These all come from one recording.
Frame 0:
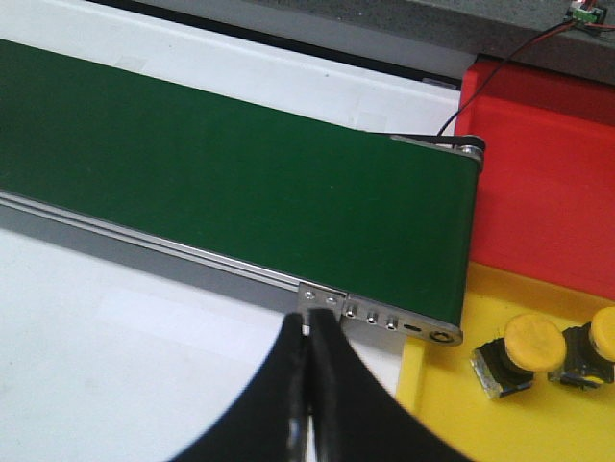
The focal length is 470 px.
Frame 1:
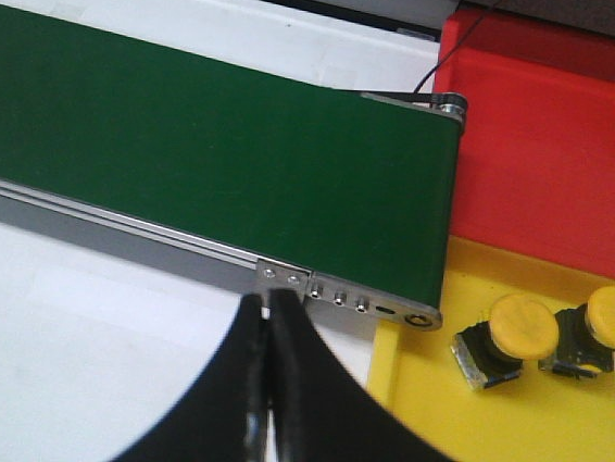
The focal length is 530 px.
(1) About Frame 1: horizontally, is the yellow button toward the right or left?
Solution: Right
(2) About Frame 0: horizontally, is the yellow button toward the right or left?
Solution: Right
